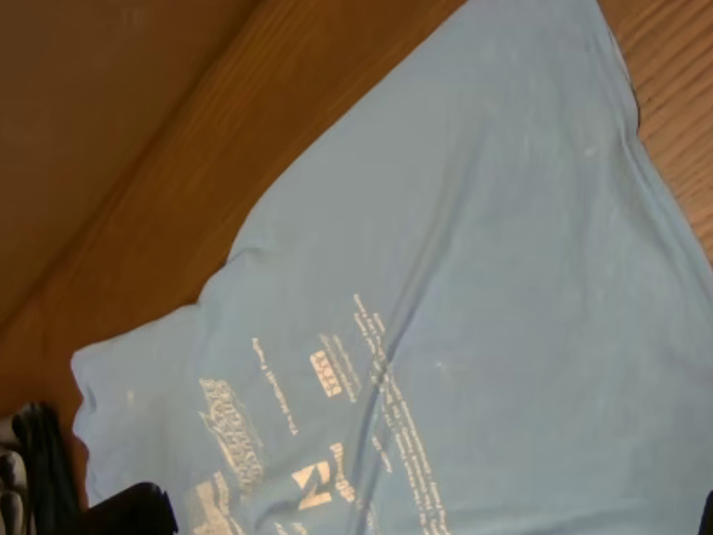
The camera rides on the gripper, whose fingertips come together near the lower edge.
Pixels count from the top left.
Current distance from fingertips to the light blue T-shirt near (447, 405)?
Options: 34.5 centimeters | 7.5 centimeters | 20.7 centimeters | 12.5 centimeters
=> 34.5 centimeters
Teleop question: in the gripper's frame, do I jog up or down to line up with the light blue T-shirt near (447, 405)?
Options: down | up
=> down
